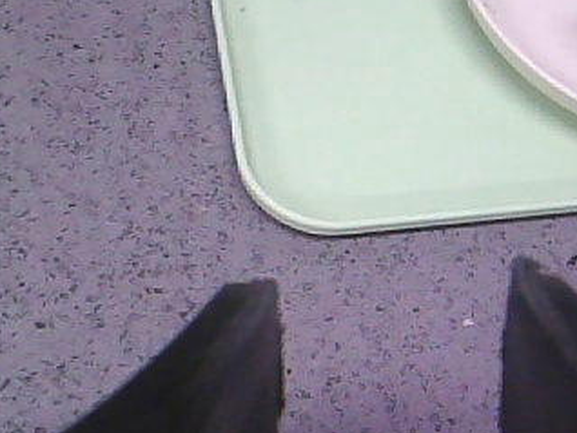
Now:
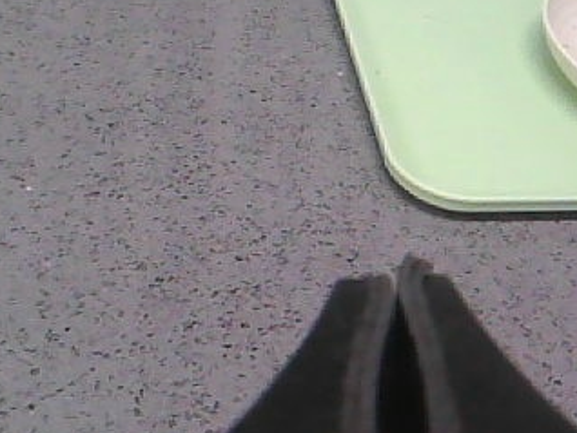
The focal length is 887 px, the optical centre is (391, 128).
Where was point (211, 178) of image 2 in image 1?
[11, 196]
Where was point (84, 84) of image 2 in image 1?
out of view
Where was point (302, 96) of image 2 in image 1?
[142, 52]
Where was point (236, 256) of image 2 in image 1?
[37, 321]
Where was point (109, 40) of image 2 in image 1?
out of view
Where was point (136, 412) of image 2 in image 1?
out of view
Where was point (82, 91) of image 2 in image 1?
out of view
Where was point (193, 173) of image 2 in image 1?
out of view
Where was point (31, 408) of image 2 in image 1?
out of view
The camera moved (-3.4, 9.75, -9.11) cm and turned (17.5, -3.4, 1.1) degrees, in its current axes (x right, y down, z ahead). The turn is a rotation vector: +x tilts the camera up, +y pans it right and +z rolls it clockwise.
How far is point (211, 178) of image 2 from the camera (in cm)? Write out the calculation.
In image 1: (11, 196)
Lens distortion: small
With the camera's turn undone = (11, 196) rotated by (-17.5, 3.4, -1.1) degrees = (51, 486)
Parallax in y = 486 - 178 = 308 px
Pixels from centre = 486 - 128 = 358 px
Depth = (focal length * move down - pixels from centre * move ahead) / parallax = (887 * 9.75 - 358 * (-9.11)) / 308 = (8648.25 - (-3261.38)) / 308 = 11909.63 / 308 = 38.7 cm
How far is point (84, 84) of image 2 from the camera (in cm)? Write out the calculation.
In image 1: out of view, so can't triangulate
Estimated depth: about 42.7 cm
